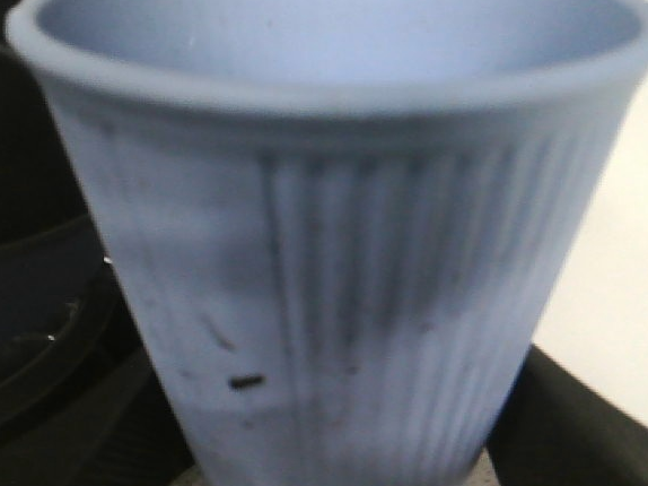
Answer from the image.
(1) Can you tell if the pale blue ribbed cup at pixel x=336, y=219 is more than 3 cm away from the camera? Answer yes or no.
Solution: yes
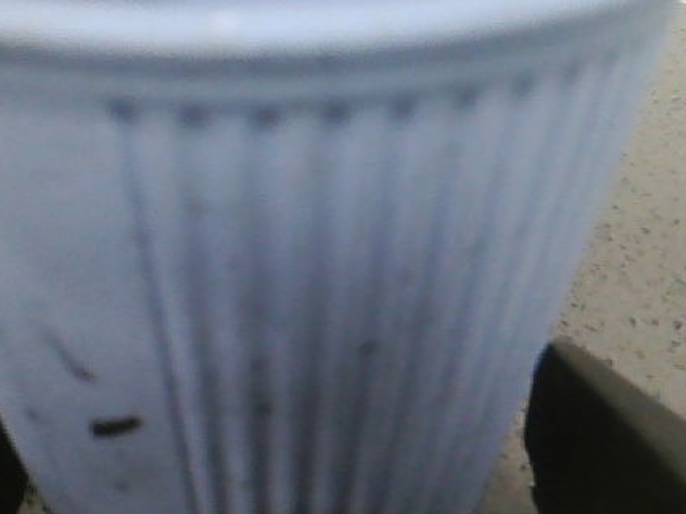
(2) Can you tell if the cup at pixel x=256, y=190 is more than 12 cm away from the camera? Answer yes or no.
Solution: no
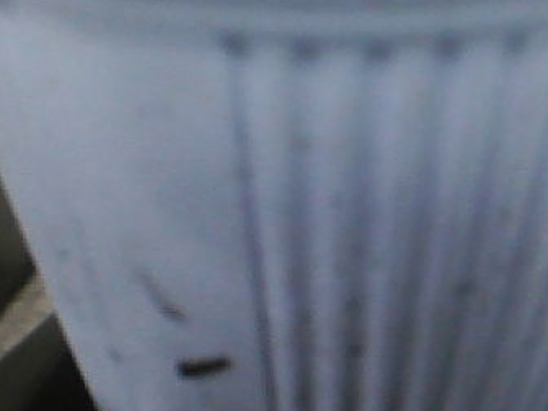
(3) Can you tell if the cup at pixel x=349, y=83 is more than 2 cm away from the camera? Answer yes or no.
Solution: yes
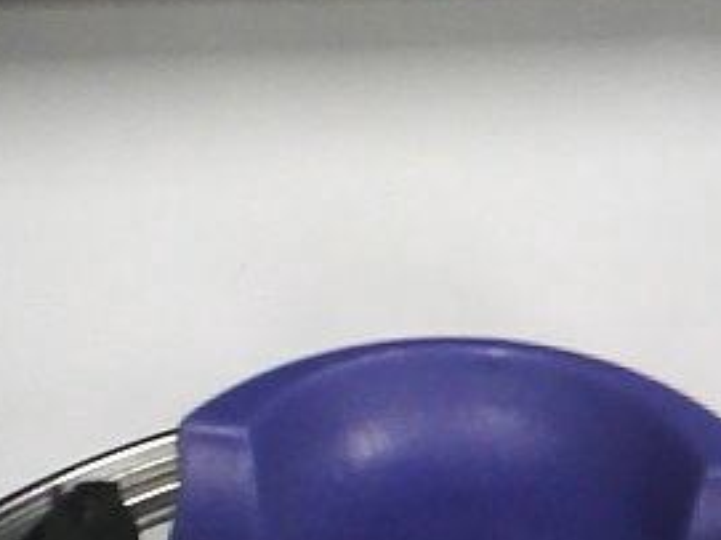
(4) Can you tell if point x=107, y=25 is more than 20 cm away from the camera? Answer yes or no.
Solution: yes
